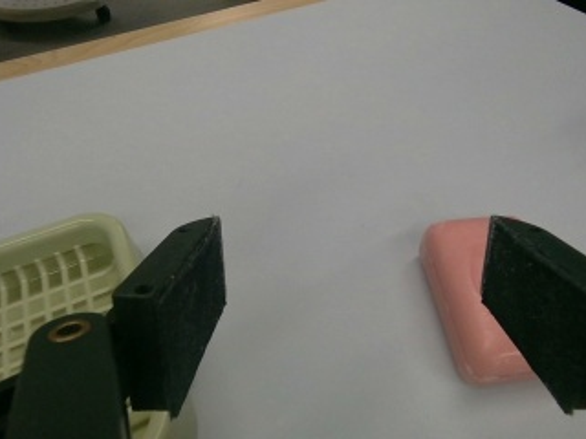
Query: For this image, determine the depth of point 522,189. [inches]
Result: 9.6 in
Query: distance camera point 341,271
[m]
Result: 0.210 m
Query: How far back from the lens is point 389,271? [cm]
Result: 20.9 cm
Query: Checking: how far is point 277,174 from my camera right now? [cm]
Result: 25.5 cm
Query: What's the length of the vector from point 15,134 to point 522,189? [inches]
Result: 13.4 in
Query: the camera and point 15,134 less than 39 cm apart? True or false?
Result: True
